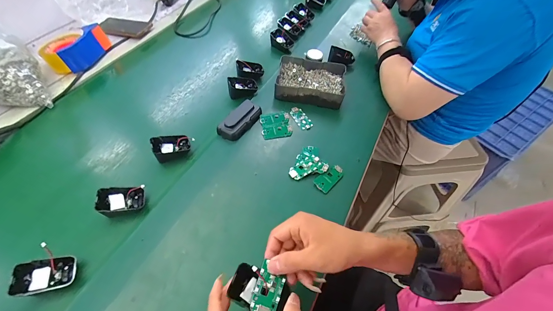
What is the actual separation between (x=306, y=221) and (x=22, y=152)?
708 millimetres

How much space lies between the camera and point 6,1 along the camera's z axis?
103.1 centimetres

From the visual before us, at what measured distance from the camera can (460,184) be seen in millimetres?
904

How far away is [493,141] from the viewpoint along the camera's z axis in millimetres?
1076

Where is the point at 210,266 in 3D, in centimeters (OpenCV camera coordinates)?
(-10.0, 16.8, 39.1)

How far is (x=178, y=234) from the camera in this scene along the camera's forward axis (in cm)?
41.5

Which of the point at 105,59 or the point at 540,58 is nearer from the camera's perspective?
the point at 540,58

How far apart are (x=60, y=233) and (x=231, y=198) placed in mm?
552

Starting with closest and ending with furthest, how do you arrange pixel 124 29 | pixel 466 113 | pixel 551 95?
pixel 466 113 → pixel 124 29 → pixel 551 95

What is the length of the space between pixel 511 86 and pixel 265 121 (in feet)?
1.712

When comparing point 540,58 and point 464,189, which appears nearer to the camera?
point 540,58

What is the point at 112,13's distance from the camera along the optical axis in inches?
32.78

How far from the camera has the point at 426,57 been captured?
1.787 ft

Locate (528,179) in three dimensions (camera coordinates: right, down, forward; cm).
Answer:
(124.7, 11.7, 128.1)

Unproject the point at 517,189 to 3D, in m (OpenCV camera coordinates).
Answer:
(1.161, 0.164, 1.246)

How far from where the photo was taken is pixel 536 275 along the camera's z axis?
0.768 ft

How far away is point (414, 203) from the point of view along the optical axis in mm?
1272

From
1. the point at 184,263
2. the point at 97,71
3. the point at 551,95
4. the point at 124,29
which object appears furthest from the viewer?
the point at 551,95

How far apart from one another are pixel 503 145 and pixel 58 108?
153.3 centimetres

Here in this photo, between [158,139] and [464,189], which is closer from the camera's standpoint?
[158,139]

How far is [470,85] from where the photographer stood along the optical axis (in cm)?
52.2

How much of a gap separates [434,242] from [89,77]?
855 millimetres

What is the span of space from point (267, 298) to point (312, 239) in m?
0.083
